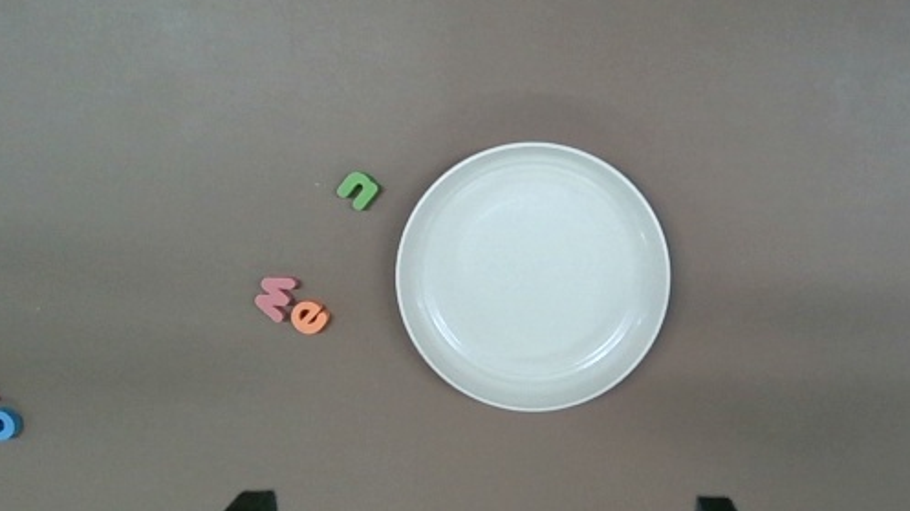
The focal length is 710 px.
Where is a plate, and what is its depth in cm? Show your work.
Location: (531, 260)
Opposite edges: (396, 277), (669, 277)
Size in pixels = 669 - 396 = 273 px
Actual size ≈ 19.9 cm
Depth = focal length * actual size / size in pixels = 710 * 19.9 / 273 = 51.8 cm
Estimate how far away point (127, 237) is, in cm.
53.2
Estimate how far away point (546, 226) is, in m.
0.525
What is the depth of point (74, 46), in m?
0.510
